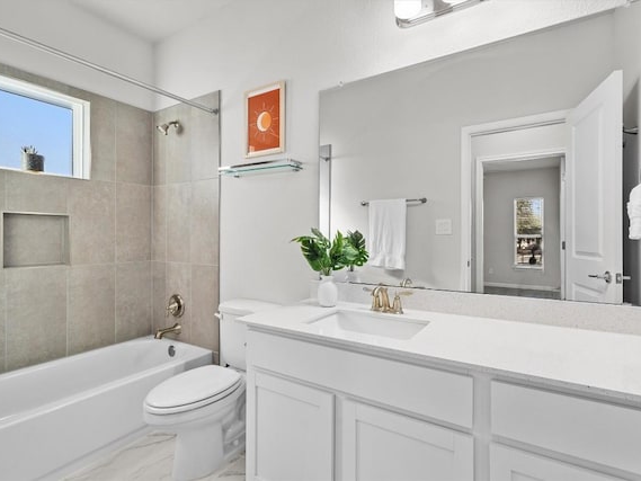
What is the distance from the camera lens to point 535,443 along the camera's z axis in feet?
2.77

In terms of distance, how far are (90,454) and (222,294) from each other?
3.42 ft

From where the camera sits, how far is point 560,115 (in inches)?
50.3

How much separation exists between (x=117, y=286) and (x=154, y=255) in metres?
0.35

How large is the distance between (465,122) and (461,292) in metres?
0.73

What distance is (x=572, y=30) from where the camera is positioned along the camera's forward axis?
1.27 metres

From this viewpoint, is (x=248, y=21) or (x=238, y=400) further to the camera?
(x=248, y=21)

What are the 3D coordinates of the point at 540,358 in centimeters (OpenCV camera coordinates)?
(61, 33, 94)

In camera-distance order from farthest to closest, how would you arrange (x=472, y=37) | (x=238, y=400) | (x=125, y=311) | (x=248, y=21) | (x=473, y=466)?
(x=125, y=311), (x=248, y=21), (x=238, y=400), (x=472, y=37), (x=473, y=466)

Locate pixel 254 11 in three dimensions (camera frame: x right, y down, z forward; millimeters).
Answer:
(-408, -1409, 2127)

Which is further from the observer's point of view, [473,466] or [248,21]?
[248,21]

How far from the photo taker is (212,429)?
1.69m

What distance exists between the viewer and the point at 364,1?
1724 millimetres

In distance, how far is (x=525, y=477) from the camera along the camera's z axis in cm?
86

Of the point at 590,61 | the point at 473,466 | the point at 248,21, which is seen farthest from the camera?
the point at 248,21

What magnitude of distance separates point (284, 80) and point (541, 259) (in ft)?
5.32

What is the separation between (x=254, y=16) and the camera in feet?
6.97

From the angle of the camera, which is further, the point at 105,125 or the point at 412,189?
the point at 105,125

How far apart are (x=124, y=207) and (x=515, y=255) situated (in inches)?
101

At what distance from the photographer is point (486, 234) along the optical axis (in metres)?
1.45

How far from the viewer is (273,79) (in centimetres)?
206

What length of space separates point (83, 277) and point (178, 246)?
62 cm

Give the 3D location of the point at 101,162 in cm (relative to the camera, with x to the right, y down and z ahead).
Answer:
(-152, -54, 243)
